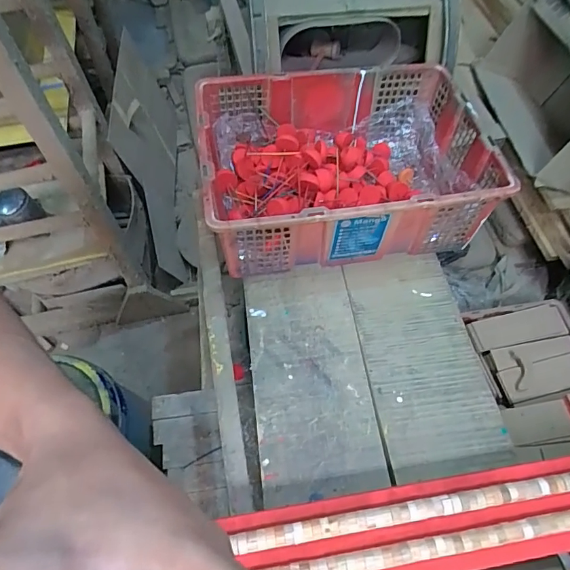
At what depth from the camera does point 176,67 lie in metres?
2.100

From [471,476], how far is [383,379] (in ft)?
0.576

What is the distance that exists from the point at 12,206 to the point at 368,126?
0.814 metres

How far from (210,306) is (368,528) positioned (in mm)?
422

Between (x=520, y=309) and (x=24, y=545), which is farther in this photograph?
(x=520, y=309)

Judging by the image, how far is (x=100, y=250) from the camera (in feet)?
3.635

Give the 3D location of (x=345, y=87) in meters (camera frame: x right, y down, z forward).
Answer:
(0.120, -0.392, 0.879)

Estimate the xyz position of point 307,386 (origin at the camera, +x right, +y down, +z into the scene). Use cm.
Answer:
(3.5, 15.5, 67.8)

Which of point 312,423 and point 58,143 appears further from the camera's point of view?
point 58,143

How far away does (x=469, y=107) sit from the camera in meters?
0.791

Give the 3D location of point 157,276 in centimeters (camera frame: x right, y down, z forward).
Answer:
(-40.4, -2.7, 140.0)

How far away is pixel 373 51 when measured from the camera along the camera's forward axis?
1.012 metres

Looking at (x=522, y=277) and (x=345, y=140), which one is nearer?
(x=345, y=140)

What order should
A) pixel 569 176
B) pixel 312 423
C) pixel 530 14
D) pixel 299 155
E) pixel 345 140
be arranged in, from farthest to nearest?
pixel 530 14 → pixel 569 176 → pixel 345 140 → pixel 299 155 → pixel 312 423

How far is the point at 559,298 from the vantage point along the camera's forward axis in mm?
1325

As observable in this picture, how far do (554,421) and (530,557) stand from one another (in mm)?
599

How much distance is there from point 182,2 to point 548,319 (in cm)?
228.6

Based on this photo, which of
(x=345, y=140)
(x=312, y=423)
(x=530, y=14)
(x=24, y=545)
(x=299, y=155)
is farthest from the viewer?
(x=530, y=14)

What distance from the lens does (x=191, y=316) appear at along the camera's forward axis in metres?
1.436

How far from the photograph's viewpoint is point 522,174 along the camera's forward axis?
1.226 metres

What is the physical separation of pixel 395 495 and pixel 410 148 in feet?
2.266

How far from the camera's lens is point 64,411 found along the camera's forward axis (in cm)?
19.9

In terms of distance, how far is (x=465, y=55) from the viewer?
177.9 centimetres
